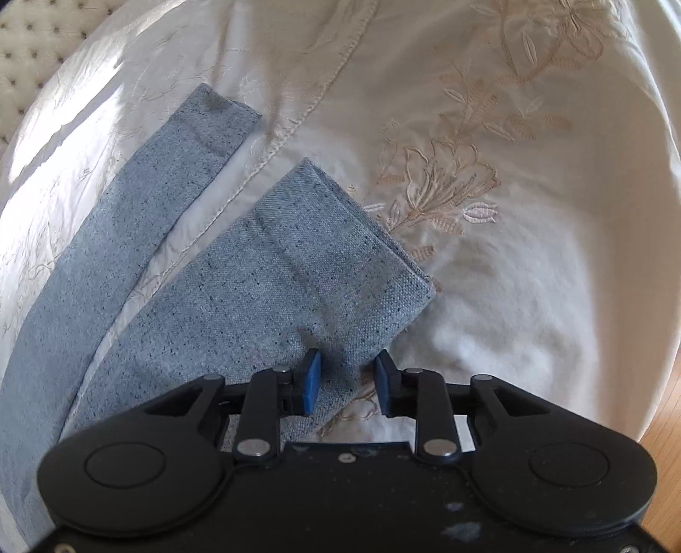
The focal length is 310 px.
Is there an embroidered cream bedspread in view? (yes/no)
Yes
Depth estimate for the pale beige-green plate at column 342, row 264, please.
Can't see any pale beige-green plate
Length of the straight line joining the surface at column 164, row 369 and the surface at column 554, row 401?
22.6cm
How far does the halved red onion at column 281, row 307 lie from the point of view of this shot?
Not in frame
